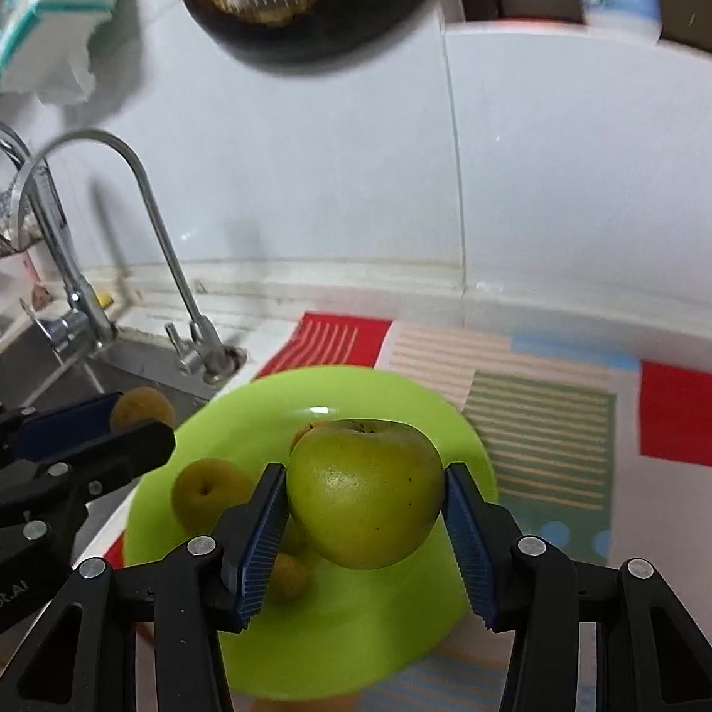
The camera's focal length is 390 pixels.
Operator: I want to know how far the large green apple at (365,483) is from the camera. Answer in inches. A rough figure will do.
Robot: Close to 4 inches.
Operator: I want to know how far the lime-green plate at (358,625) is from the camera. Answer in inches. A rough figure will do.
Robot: Close to 6 inches.
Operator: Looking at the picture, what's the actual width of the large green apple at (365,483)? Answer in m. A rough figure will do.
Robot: Looks like 0.05 metres.
